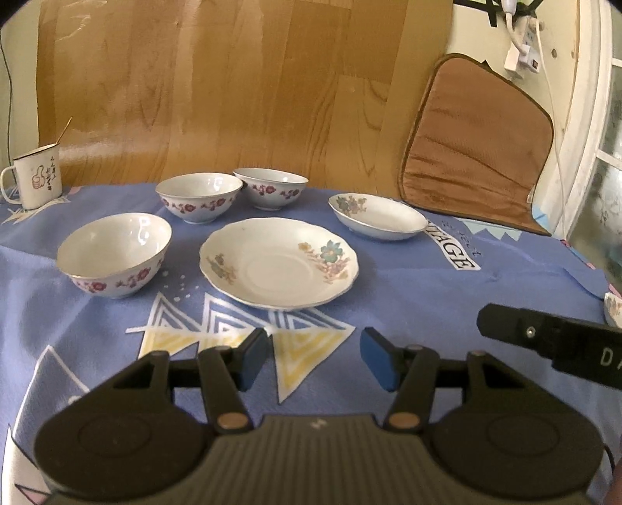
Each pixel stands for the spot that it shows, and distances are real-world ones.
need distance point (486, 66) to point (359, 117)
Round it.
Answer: A straight line from point (486, 66) to point (359, 117) would be 28 centimeters long.
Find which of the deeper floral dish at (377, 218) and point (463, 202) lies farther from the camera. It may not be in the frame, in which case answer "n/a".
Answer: Of the deeper floral dish at (377, 218) and point (463, 202), the camera is farther from point (463, 202).
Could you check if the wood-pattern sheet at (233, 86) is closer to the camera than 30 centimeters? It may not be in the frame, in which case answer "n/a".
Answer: no
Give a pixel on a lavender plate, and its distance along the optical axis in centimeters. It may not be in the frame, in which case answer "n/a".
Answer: n/a
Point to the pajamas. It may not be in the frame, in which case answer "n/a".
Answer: n/a
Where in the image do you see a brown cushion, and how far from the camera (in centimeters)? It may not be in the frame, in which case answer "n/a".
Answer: (474, 152), 47 centimeters
